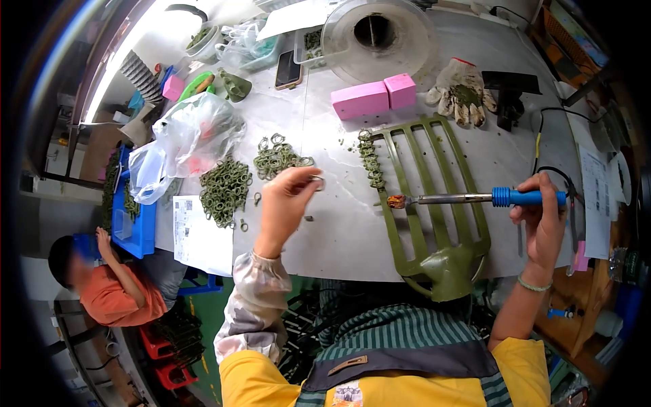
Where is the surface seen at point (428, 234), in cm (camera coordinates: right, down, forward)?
(16.8, 3.9, 35.0)

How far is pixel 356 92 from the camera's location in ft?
1.122

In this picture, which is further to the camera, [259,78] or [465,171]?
[259,78]

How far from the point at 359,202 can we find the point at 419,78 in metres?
0.297

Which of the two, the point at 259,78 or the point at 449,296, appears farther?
the point at 259,78

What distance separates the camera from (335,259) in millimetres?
397

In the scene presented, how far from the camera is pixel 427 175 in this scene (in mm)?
348

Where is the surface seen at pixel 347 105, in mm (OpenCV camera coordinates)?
(23, -212, 370)

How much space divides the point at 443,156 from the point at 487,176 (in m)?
0.103

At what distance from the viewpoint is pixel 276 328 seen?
0.324 meters

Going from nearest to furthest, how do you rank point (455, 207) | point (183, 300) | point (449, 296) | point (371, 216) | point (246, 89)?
point (449, 296) < point (455, 207) < point (371, 216) < point (246, 89) < point (183, 300)

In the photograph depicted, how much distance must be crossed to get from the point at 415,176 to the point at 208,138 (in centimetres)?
52.0

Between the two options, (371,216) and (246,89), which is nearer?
(371,216)

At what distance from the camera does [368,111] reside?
1.303 feet

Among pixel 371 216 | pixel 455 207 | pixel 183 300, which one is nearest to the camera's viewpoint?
pixel 455 207

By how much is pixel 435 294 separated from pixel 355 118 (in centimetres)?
37.3

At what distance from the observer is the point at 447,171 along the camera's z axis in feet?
1.116

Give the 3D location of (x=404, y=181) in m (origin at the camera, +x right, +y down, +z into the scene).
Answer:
(0.122, -0.056, 0.354)

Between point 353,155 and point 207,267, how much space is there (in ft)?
1.519

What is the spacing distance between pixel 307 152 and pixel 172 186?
1.578 feet

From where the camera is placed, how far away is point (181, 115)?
33.0cm

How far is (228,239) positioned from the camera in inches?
18.55

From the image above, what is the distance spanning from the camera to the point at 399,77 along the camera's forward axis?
32.4 centimetres
